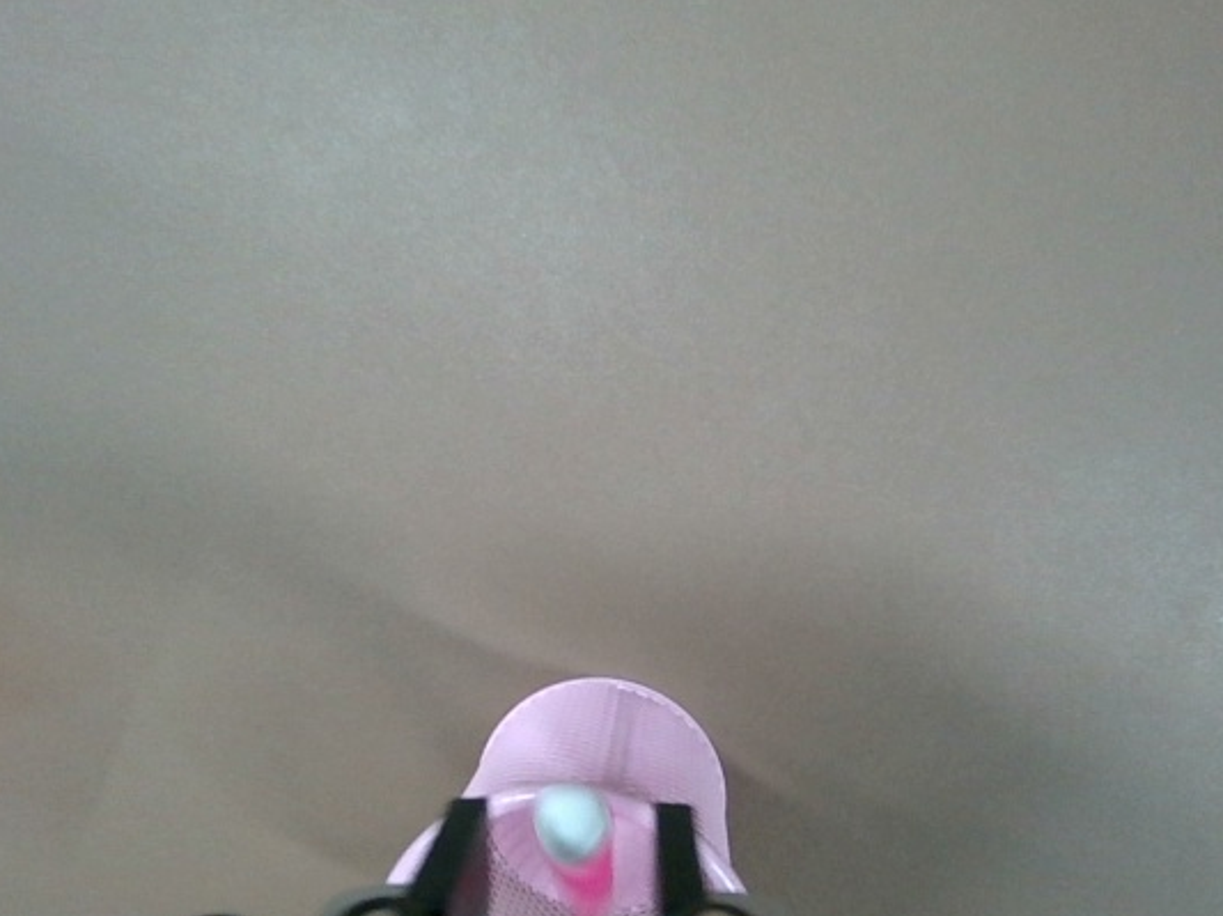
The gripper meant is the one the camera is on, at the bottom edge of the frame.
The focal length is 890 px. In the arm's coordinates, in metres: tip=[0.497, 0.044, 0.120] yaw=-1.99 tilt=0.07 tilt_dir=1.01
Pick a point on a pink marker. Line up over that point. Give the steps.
Pink marker: at (574, 816)
Where the gripper would land: (587, 826)
Error right in the picture ≈ -0.003 m
Error up in the picture ≈ 0.002 m
Picture right, in the arm's axes = (cos(yaw), sin(yaw)) = (cos(-1.99), sin(-1.99)) = (-0.407, -0.913)
Picture up, in the arm's axes = (-sin(yaw), cos(yaw)) = (0.913, -0.407)
Move = error right × picture right + error up × picture up = -0.003 × (-0.407, -0.913) + 0.002 × (0.913, -0.407) = (0.003, 0.002) m
Target = tip + move = (0.497, 0.044) + (0.003, 0.002) = (0.500, 0.046) m
Distance to move = √(0.003² + 0.002²) = 0.004 m
Lined up to begin with (within 0.02 m)? 0.004 < 0.02, so yes
